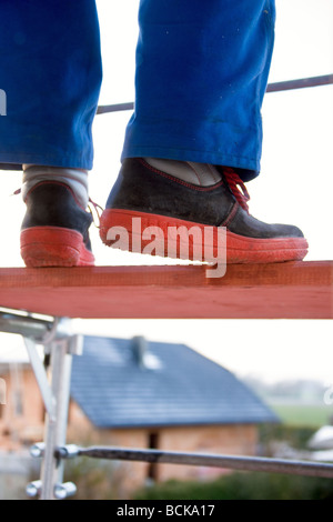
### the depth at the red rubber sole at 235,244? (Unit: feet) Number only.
4.1

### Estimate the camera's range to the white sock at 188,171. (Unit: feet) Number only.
4.1

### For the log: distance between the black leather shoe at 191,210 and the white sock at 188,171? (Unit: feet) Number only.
0.2

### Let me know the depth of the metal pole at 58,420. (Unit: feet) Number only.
6.4

